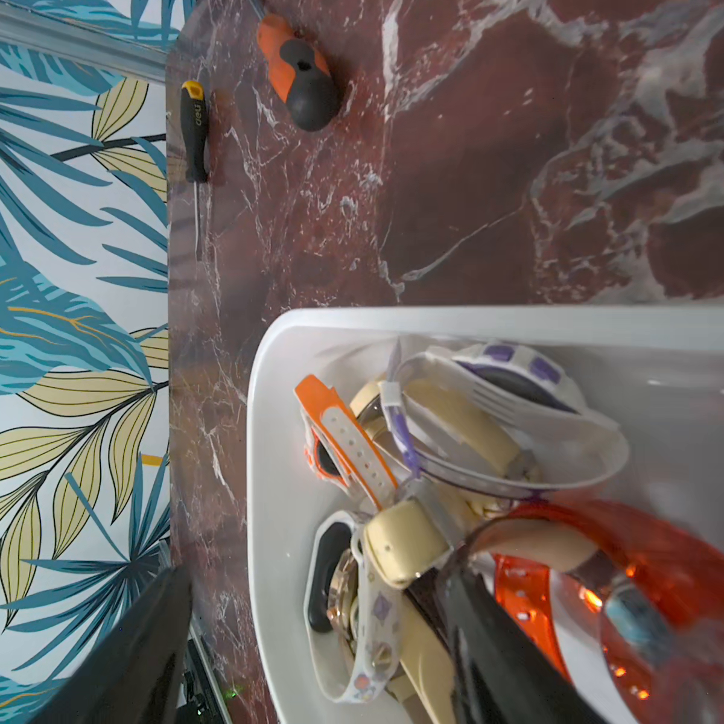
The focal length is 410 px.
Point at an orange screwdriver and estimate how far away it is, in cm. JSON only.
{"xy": [300, 71], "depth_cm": 20.9}
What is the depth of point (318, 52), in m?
0.239
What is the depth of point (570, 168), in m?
0.126
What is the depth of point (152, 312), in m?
0.670
